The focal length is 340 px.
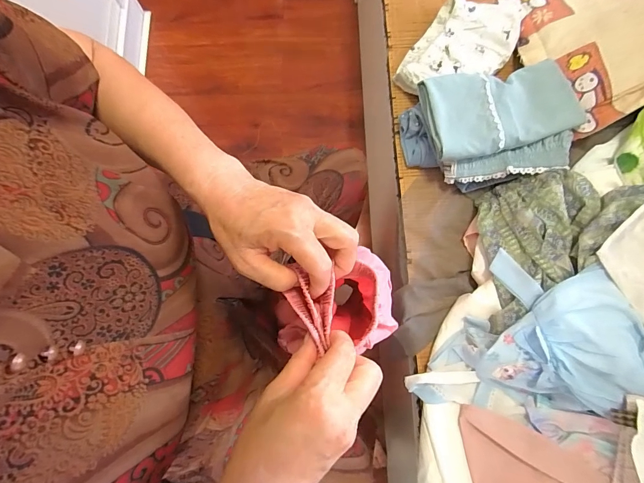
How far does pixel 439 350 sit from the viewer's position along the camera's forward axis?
582 mm

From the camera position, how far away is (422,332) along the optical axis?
1.971 feet

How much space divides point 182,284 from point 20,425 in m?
0.126

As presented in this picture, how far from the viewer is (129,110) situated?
293 mm

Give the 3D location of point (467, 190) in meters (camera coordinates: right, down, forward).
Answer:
(0.277, -0.097, 0.642)

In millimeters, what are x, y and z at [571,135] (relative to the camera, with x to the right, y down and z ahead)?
(430, -183, 583)

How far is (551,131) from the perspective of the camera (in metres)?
0.590

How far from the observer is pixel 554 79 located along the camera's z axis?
0.617 meters

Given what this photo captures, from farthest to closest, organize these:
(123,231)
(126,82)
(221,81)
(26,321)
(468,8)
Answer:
1. (221,81)
2. (468,8)
3. (126,82)
4. (123,231)
5. (26,321)

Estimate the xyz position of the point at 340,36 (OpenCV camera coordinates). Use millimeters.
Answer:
(67, -752, 1243)

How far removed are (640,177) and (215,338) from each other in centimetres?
65.8

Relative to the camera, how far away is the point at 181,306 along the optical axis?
28.0 cm

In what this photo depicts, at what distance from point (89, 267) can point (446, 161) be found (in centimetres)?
56.4

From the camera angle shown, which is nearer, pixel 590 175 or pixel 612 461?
pixel 612 461

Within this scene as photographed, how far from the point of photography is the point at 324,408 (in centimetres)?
21.0

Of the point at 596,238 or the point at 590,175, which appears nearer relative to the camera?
the point at 596,238

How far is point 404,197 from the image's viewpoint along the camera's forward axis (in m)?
0.664

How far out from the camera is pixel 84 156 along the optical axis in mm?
231

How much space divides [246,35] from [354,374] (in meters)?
1.299

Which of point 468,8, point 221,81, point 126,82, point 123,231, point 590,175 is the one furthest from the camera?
point 221,81

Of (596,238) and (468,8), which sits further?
(468,8)

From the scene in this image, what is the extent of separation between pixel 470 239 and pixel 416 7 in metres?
0.510

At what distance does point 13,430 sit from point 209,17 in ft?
4.430
